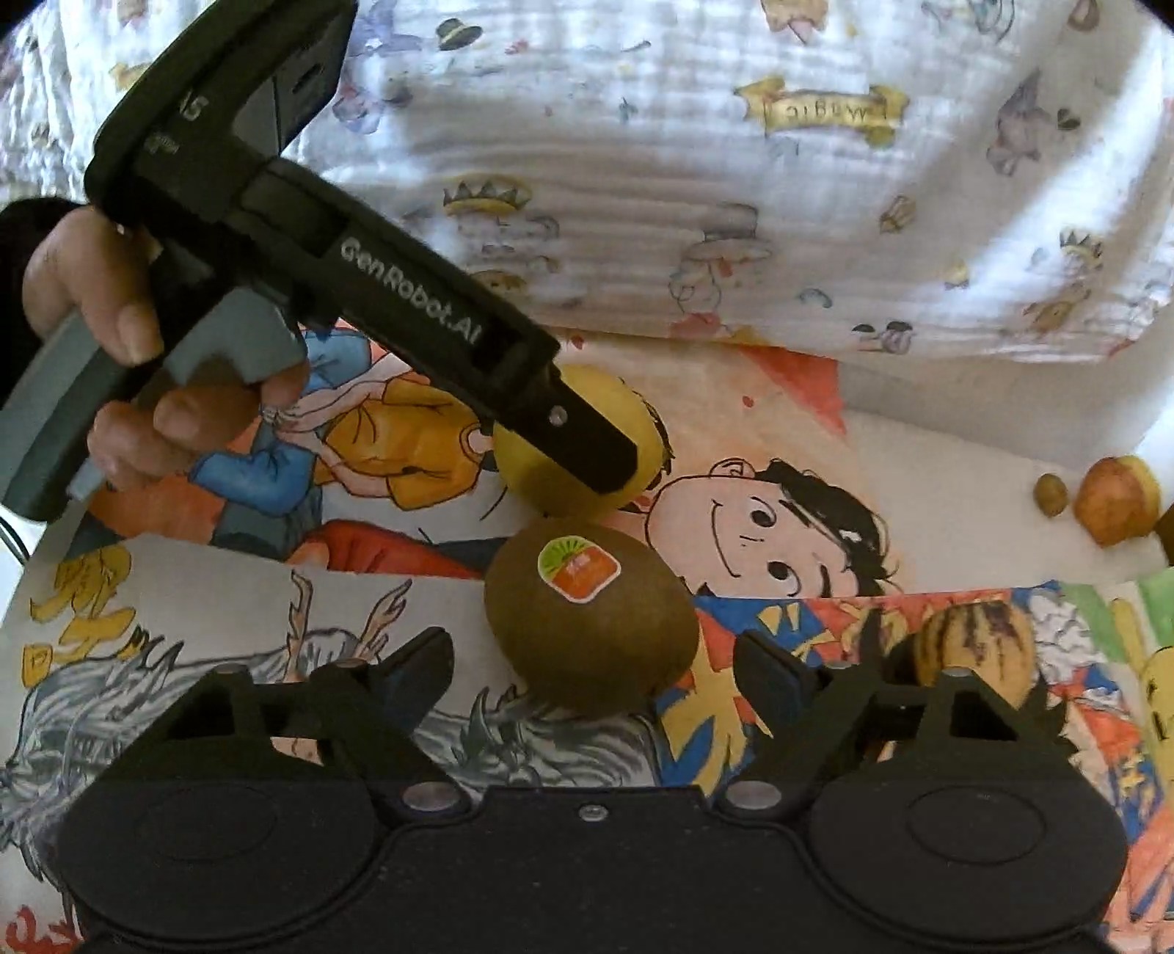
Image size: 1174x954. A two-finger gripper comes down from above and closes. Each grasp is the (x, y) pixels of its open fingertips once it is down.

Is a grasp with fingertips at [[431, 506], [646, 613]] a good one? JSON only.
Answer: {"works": false, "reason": "finger_hits_object"}

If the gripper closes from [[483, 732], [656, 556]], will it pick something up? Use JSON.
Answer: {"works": true}

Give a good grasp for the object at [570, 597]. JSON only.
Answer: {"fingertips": [[494, 539], [696, 724]]}

